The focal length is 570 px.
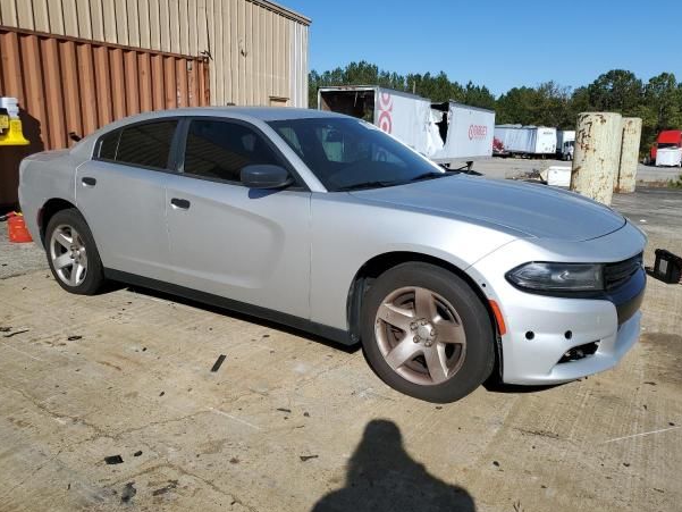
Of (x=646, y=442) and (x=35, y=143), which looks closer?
(x=646, y=442)

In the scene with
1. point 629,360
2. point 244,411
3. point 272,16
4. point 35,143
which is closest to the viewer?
point 244,411

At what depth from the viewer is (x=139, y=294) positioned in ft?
16.4

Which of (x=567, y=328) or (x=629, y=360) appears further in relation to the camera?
(x=629, y=360)

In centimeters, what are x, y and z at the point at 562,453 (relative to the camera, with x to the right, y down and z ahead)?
(105, 94, 274)

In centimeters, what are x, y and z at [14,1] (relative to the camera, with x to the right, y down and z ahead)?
(-473, -368, 827)

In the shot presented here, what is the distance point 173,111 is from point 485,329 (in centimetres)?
288

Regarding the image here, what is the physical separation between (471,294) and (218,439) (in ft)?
4.77

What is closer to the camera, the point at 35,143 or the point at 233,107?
the point at 233,107

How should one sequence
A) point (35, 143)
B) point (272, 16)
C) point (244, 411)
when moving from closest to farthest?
point (244, 411) < point (35, 143) < point (272, 16)

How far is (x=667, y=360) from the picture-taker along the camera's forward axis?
3837 mm

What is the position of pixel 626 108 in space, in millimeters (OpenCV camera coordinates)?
(37057, -19125, 74158)

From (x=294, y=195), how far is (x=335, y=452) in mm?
1519

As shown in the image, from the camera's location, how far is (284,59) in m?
14.8

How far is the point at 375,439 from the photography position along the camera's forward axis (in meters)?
2.83

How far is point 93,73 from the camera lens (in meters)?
9.32

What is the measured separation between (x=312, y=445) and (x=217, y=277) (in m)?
1.51

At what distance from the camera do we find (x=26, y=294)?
16.4 feet

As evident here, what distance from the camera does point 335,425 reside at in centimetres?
296

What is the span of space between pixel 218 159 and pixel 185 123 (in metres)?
0.49

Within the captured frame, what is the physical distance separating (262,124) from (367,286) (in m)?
1.31

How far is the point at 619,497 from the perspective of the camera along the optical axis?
2.41 meters

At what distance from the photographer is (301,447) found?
9.06ft
